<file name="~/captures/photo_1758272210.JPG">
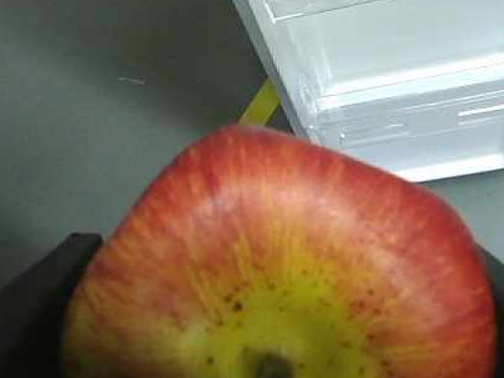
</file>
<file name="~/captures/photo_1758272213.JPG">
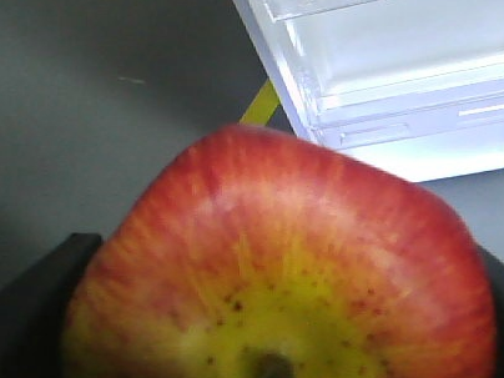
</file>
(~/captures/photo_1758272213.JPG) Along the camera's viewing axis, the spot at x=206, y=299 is ninety-three millimetres out.
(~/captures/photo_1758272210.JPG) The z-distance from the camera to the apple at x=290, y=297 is ninety-three millimetres.
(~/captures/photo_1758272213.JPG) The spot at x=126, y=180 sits one thousand two hundred sixty-three millimetres from the camera.
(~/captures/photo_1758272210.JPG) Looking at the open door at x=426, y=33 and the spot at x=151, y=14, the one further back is the spot at x=151, y=14.
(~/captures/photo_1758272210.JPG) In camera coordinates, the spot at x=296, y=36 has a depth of six hundred seven millimetres.
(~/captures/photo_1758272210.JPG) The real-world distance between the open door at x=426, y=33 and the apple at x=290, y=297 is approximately six hundred three millimetres.
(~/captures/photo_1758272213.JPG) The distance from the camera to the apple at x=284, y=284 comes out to ninety-three millimetres.
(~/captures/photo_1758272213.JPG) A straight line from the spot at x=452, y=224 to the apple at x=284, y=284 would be twenty-nine millimetres long.
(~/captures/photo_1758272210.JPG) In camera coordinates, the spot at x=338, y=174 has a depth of ninety-eight millimetres.
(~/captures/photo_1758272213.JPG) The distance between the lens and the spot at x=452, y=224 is ninety-nine millimetres.
